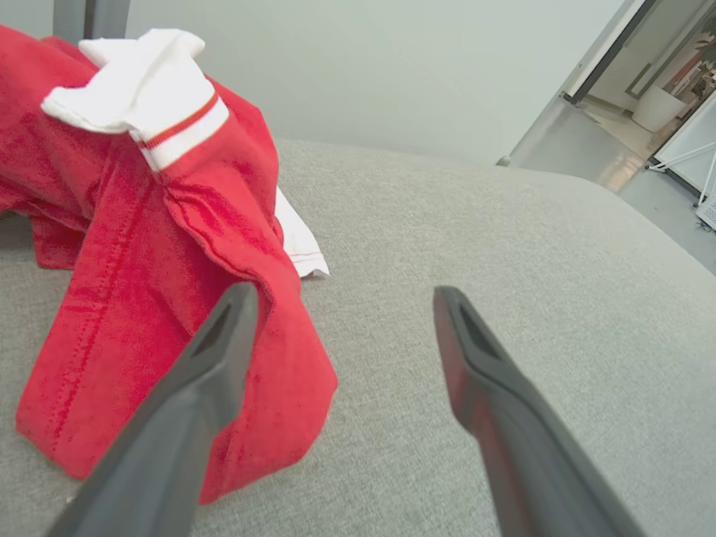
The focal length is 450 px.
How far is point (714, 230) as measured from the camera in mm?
2763

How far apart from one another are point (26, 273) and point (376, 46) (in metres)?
0.680

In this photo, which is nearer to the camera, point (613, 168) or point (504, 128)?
point (504, 128)

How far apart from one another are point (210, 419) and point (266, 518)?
128 mm

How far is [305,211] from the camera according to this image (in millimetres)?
345

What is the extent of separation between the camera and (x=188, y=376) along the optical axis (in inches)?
3.05

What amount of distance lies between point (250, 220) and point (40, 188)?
0.336 feet

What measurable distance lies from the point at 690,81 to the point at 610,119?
0.606 metres

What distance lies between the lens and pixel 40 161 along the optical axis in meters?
0.183

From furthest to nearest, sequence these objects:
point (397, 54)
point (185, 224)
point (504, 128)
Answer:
point (504, 128) → point (397, 54) → point (185, 224)

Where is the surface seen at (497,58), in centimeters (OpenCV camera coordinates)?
(28.1, -42.5, 90.8)

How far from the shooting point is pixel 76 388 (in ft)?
0.539

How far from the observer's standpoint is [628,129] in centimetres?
364.3

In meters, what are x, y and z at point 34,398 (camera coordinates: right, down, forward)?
(-0.123, 0.050, 0.159)

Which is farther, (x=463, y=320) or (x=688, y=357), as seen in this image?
(x=688, y=357)

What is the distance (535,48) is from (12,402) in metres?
1.066

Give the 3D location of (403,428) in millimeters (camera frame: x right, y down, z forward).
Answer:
(24, 84, 237)

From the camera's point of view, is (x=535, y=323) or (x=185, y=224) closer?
(x=185, y=224)

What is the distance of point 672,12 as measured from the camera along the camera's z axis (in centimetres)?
337.2

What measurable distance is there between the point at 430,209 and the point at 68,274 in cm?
31.4

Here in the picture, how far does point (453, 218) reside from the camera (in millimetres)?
440

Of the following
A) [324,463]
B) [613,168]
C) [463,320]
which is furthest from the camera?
[613,168]

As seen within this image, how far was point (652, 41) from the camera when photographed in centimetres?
350.0
